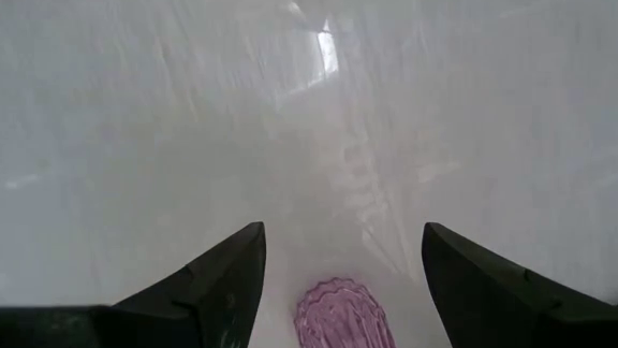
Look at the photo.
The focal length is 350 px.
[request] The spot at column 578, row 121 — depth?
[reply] 28.9 centimetres from the camera.
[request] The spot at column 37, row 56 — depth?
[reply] 20.4 centimetres from the camera.
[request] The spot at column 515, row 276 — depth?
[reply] 7.0 centimetres from the camera.
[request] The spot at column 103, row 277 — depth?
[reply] 23.3 centimetres from the camera.
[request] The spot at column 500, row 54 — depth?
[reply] 26.3 centimetres from the camera.
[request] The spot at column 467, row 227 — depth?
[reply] 28.5 centimetres from the camera.
